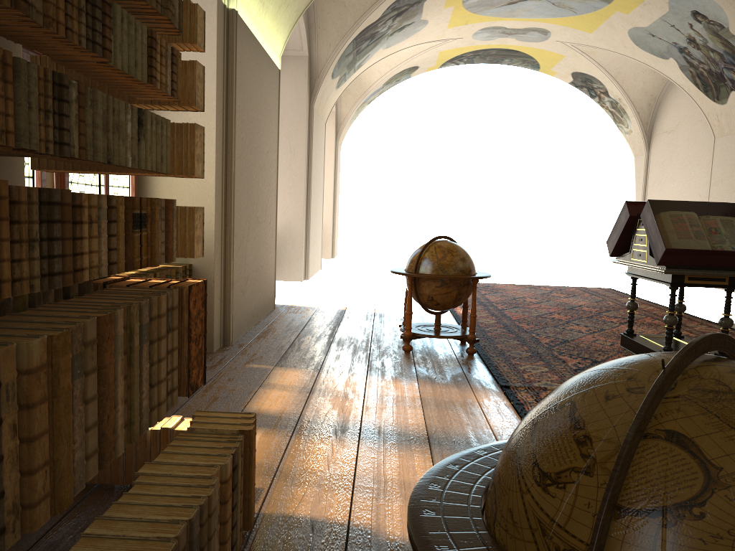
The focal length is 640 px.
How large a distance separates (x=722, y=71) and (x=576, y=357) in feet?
40.5

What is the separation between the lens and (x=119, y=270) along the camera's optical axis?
2.42m

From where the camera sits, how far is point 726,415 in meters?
1.20

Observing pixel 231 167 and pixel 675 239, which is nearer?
pixel 675 239

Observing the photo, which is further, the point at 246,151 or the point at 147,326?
the point at 246,151

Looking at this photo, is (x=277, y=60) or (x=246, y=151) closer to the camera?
(x=246, y=151)

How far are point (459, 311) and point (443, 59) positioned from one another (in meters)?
14.4

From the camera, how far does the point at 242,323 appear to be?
28.0 ft

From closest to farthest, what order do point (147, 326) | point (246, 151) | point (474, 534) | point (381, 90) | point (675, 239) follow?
point (474, 534) < point (147, 326) < point (675, 239) < point (246, 151) < point (381, 90)

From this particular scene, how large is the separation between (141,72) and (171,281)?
49.1 inches

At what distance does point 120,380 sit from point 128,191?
5009mm

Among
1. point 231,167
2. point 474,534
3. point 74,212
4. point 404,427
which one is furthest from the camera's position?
point 231,167

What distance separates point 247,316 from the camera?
28.9 ft

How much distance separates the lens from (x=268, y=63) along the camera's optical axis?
9555 mm

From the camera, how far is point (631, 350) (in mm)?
8273

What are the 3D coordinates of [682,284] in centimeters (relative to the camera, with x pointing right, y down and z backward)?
(357, -4, -720)

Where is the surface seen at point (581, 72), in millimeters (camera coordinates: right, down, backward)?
(7479, -7547, -22215)

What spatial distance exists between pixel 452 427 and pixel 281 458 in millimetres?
1498

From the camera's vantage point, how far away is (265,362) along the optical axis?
277 inches

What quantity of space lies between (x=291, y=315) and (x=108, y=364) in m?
7.96

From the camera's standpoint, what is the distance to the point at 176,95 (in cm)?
298

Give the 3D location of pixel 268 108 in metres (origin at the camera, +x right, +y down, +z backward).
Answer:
(-1.50, -2.74, -9.70)

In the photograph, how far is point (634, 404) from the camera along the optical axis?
1.29 m
